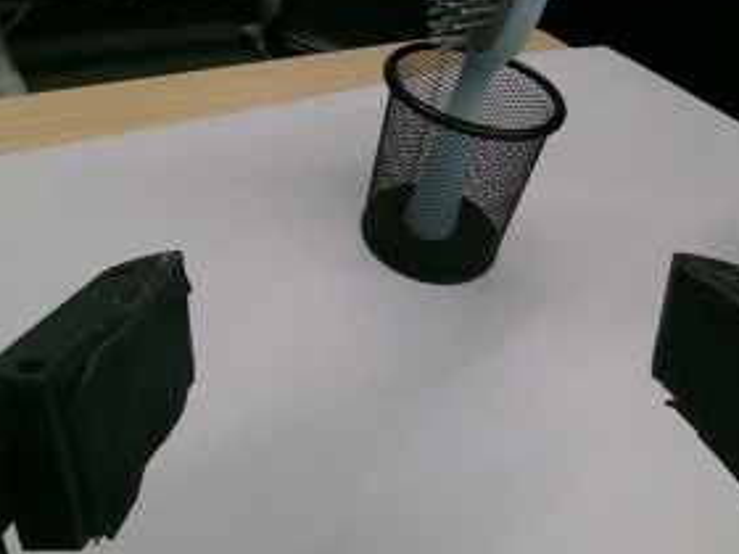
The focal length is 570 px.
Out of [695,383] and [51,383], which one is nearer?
[51,383]

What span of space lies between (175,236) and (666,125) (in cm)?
43.8

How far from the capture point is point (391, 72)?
0.888 ft

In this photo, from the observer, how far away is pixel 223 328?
0.900 feet

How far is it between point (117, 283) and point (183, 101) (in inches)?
15.29

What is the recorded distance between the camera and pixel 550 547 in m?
0.224

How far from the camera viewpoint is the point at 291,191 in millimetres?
354

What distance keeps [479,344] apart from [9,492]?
0.245 meters

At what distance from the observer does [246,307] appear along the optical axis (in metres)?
0.285

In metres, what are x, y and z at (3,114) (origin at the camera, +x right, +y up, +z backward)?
(-0.245, 0.109, -0.390)

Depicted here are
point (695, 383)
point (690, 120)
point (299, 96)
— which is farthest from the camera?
point (690, 120)

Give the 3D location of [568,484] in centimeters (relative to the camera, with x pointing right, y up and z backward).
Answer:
(8.7, -9.0, -24.5)

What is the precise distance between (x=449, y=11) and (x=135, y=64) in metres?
1.659

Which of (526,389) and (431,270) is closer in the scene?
(526,389)

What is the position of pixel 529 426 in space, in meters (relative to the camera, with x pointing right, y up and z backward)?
(0.074, -0.069, -0.263)

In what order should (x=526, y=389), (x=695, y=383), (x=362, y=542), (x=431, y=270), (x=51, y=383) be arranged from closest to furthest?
(x=51, y=383), (x=695, y=383), (x=362, y=542), (x=526, y=389), (x=431, y=270)

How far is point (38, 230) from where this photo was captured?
29.7cm

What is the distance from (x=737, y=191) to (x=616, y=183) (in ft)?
0.369

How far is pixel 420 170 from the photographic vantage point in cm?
27.4

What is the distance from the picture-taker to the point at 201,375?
0.834 feet

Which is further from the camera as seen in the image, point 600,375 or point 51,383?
point 600,375

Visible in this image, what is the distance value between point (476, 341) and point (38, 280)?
215mm

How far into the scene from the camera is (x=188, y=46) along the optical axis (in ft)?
5.852
